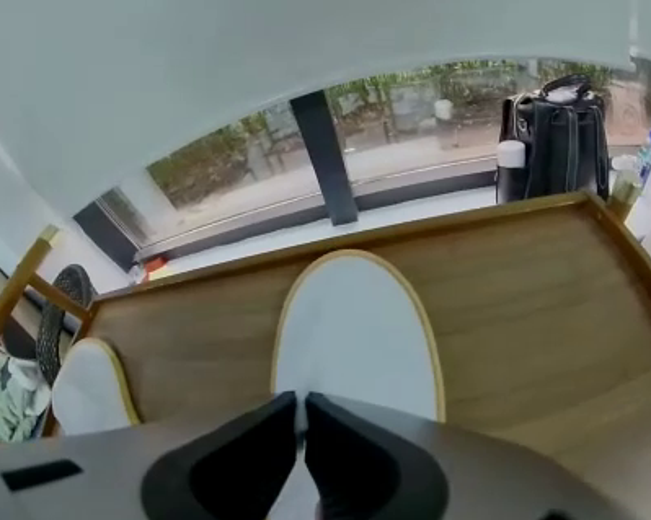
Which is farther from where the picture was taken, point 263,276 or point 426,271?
point 263,276

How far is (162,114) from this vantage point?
427 millimetres

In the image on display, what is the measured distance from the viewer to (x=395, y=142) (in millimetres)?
787

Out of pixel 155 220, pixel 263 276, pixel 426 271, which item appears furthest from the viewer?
pixel 155 220

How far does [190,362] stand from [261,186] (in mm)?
778

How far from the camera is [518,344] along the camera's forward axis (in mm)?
135

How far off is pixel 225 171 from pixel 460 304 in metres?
0.891

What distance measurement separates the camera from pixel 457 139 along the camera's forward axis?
0.759 metres

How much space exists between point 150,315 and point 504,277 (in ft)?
1.183

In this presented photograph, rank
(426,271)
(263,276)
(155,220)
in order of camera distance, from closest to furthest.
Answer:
(426,271) → (263,276) → (155,220)

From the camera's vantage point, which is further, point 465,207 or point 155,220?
point 155,220

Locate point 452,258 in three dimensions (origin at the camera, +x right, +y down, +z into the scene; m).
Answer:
(0.102, -0.002, 0.189)

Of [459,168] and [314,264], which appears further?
[459,168]

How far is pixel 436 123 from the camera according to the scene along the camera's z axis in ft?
2.455

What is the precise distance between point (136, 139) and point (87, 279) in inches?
14.10

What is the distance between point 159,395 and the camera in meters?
0.181

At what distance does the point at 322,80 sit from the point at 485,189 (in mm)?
548

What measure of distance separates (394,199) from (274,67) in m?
0.474

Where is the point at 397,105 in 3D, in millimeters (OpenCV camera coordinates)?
(235, -495, 715)

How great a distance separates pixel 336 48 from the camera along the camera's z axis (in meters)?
0.371

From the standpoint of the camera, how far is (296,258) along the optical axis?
9.06 inches

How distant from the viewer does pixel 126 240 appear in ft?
2.879

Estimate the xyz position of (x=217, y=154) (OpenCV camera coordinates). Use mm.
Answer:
(-372, -379, 786)
